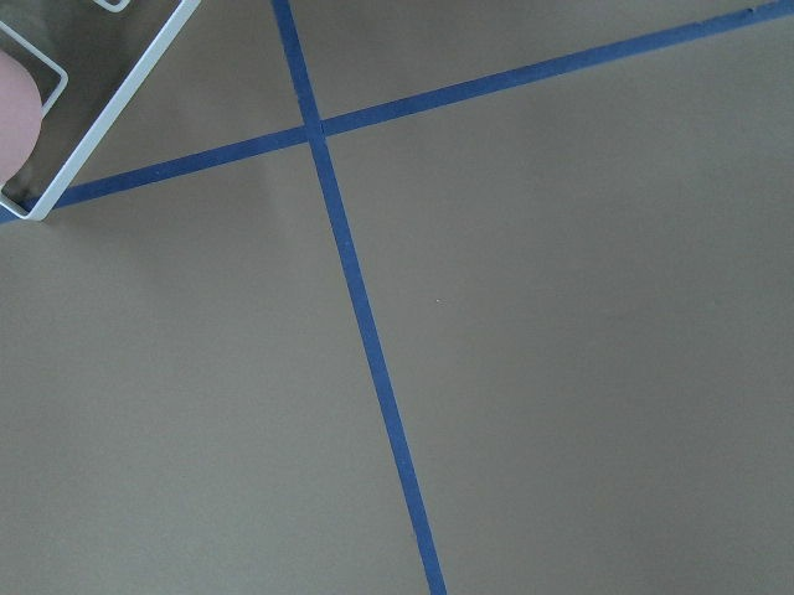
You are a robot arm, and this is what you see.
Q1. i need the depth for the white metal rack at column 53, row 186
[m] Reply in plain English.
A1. The white metal rack at column 53, row 186 is at a depth of 0.327 meters.

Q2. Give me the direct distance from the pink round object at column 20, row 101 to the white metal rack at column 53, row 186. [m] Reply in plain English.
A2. Taking depth into account, the pink round object at column 20, row 101 and the white metal rack at column 53, row 186 are 0.070 meters apart.

